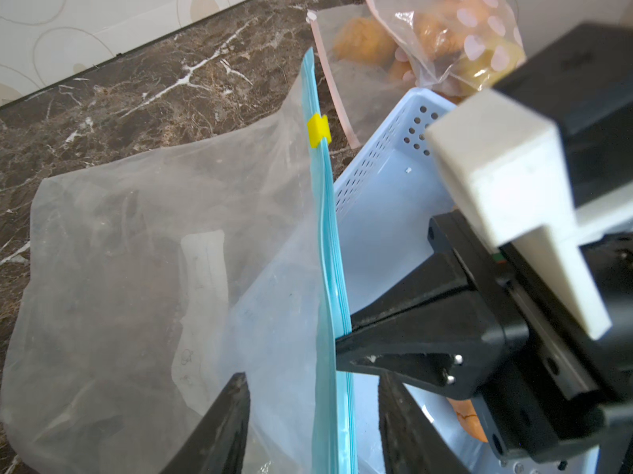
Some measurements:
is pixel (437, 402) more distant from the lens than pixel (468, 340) Yep.
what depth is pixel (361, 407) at That's 25.0 cm.
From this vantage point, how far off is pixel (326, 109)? Roughly 39.4 cm from the viewpoint.
